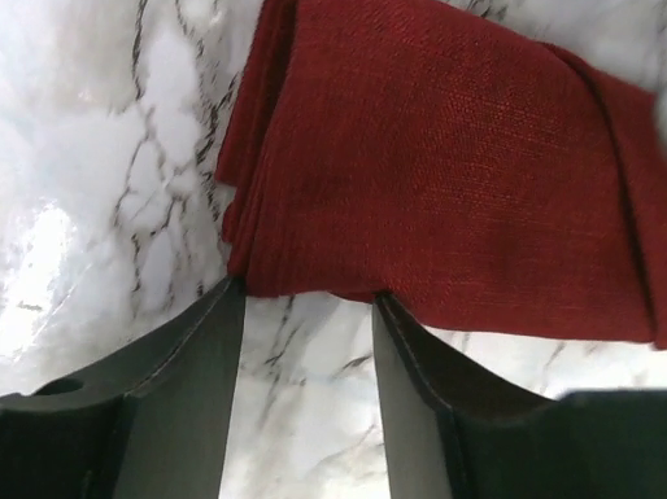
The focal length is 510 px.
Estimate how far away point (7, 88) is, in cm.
11.8
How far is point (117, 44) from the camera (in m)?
0.123
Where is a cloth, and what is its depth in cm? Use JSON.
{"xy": [428, 154], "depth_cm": 13.7}
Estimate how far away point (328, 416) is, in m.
0.182
